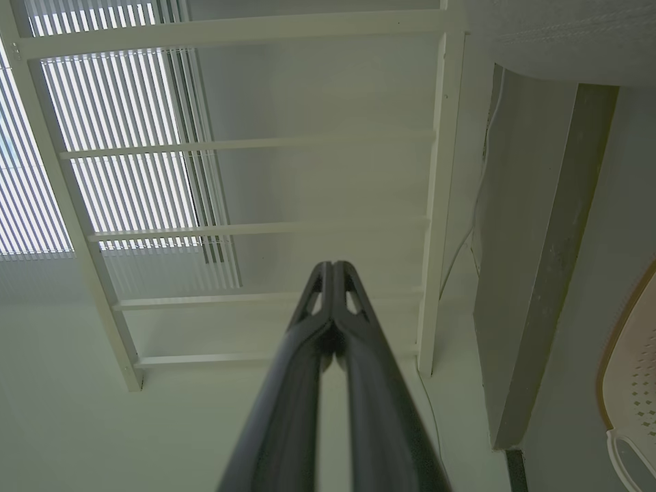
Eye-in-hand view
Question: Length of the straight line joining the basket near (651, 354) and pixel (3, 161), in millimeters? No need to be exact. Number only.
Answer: 1655

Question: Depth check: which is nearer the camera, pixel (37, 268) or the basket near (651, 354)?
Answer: basket near (651, 354)

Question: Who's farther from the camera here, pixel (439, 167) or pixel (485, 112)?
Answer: pixel (485, 112)

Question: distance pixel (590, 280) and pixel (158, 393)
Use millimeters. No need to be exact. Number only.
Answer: 1153

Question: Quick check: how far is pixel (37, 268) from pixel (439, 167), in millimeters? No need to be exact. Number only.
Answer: 1366

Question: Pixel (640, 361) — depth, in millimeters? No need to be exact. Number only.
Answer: 421

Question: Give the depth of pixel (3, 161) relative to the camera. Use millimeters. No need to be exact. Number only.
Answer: 1036

